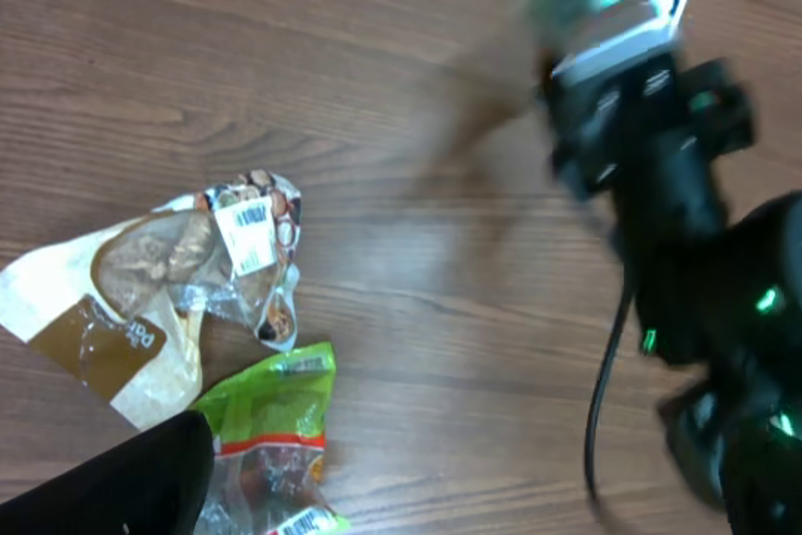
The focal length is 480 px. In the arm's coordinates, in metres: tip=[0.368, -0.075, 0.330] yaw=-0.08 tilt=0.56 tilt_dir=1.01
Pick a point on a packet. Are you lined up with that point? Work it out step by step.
Packet: pixel (103, 297)
Where the gripper would land: (349, 320)
Gap right in the picture ≈ -0.172 m
Gap up in the picture ≈ 0.019 m
Picture right, in the arm's axes = (cos(yaw), sin(yaw)) = (cos(-0.08), sin(-0.08)) = (0.997, -0.080)
Picture up, in the arm's axes = (-sin(yaw), cos(yaw)) = (0.080, 0.997)
Move = gap right × picture right + gap up × picture up = -0.172 × (0.997, -0.080) + 0.019 × (0.080, 0.997) = (-0.170, 0.033) m
New position = tip + move = (0.368, -0.075) + (-0.170, 0.033) = (0.198, -0.042) m
Distance to move = √((-0.170)² + 0.033²) = 0.173 m
Lined up (within 0.02 m)? 0.173 ≥ 0.02, so no
